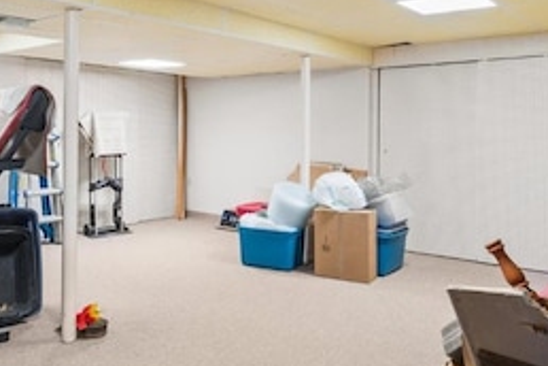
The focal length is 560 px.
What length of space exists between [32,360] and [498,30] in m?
4.68

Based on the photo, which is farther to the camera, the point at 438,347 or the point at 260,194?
the point at 260,194

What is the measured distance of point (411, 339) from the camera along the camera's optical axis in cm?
354

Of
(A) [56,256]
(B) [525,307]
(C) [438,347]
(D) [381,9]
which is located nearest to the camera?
(B) [525,307]

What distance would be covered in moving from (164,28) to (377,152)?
3208 millimetres

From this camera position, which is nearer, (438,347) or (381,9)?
(438,347)

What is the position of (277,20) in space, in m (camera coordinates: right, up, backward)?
(0.00, 1.42, -4.73)

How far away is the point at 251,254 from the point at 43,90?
2.69 m

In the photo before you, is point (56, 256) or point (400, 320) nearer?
point (400, 320)

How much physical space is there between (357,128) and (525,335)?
5339mm

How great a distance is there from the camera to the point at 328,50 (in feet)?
18.2

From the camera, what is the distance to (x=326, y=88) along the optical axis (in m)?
6.70

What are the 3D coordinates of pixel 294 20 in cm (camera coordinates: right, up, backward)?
(15, 142, -474)

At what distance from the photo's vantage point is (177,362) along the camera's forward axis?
10.0ft

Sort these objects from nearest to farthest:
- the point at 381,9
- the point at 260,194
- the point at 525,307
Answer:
the point at 525,307, the point at 381,9, the point at 260,194

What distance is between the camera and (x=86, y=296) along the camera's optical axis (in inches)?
164

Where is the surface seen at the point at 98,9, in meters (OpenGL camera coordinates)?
(-1.10, 1.09, -3.29)

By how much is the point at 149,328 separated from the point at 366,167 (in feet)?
12.0

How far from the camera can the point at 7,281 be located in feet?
11.4

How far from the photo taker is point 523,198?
18.3 feet

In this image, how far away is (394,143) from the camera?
626 cm

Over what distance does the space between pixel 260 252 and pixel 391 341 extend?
1.92 meters

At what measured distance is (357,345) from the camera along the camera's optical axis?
3.41 meters
